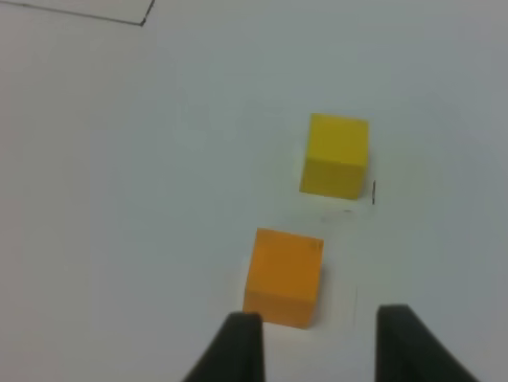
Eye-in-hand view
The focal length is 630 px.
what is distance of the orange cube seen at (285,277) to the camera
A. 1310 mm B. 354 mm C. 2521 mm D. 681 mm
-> B. 354 mm
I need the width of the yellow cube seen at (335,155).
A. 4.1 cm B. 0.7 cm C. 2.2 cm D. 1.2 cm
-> A. 4.1 cm
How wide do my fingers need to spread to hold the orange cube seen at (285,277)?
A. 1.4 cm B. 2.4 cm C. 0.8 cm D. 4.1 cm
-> D. 4.1 cm
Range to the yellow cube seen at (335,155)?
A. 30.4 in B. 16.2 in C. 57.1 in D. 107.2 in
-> B. 16.2 in
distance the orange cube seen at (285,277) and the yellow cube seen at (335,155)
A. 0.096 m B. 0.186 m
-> A. 0.096 m
